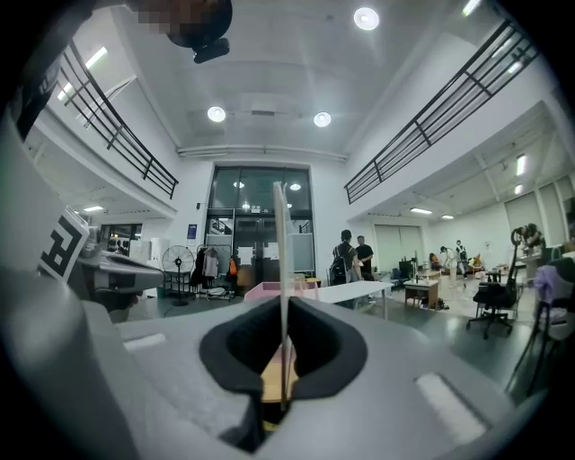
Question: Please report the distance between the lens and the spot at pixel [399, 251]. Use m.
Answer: 4.67 m

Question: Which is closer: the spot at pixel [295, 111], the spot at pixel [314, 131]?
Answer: The spot at pixel [295, 111]

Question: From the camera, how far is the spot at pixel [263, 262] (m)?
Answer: 4.15 m

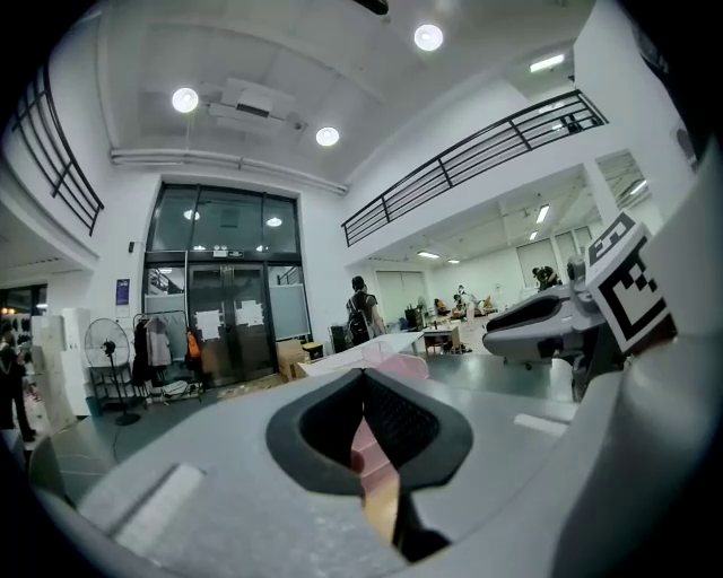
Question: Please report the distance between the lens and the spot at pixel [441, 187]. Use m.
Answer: 2.85 m

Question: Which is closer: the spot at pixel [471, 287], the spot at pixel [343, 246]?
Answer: The spot at pixel [343, 246]

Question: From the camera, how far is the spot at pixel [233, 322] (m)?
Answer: 3.02 m

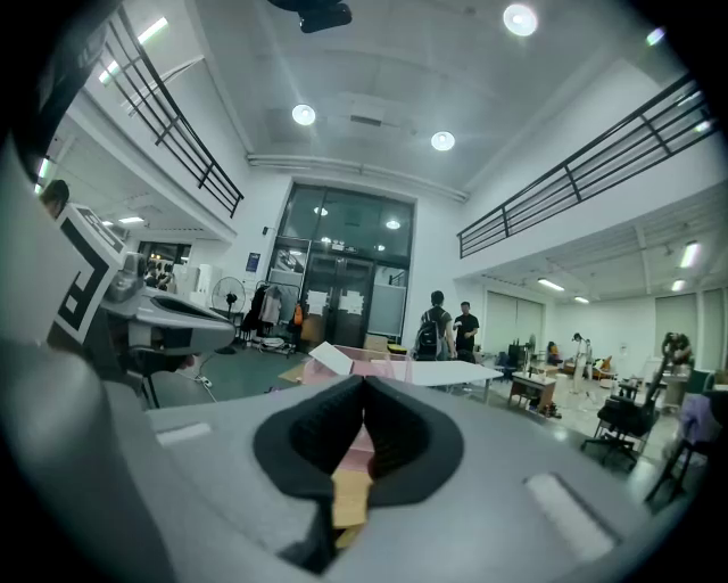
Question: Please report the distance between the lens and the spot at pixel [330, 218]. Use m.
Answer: 4.41 m

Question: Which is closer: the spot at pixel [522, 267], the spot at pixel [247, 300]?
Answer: The spot at pixel [522, 267]

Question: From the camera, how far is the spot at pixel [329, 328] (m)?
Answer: 4.09 m

